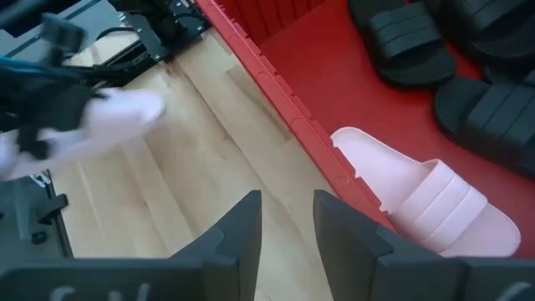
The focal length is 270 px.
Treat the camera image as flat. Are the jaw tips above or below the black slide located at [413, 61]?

Below

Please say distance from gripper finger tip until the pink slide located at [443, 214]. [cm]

25.6 cm

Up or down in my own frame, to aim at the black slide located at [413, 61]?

Up

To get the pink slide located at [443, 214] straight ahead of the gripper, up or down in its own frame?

Down

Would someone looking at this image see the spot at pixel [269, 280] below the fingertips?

Yes

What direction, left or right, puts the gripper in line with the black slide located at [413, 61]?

Right

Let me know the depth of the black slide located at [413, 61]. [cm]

40.2 cm

